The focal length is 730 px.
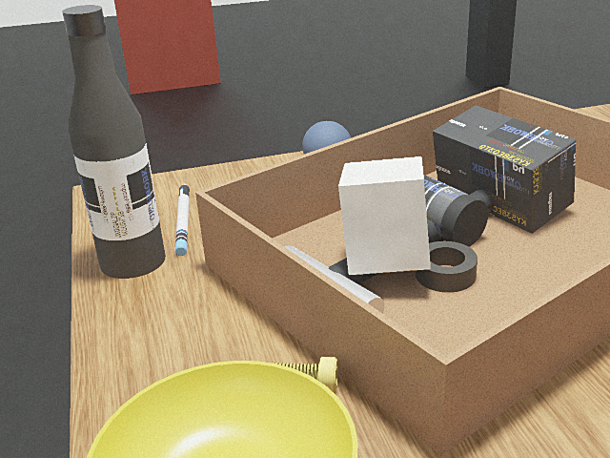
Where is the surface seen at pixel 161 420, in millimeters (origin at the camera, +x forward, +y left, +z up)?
(478, 93, -125)

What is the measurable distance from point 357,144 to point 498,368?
0.323m

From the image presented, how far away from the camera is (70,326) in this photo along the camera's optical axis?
187.2cm

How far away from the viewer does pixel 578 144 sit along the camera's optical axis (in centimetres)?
76.7

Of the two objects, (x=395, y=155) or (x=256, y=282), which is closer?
(x=256, y=282)

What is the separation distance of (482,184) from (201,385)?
0.359m

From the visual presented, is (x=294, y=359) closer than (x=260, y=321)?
Yes

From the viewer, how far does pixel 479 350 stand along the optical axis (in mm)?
441

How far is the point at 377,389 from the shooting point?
1.631 ft

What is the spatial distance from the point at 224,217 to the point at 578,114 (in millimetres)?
399

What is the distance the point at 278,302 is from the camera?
22.72 inches

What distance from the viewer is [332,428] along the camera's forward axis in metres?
0.456

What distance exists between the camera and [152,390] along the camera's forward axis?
0.479 metres

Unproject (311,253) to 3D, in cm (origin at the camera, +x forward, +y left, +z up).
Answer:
(67.6, -0.6, -2.3)

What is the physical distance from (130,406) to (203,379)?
0.052 m

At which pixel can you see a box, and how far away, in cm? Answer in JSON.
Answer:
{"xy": [508, 165], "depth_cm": 66.5}

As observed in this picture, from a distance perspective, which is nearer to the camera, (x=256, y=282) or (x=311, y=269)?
(x=311, y=269)

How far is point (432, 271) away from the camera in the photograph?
0.605 meters

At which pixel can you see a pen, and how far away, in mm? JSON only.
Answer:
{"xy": [182, 220], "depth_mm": 727}
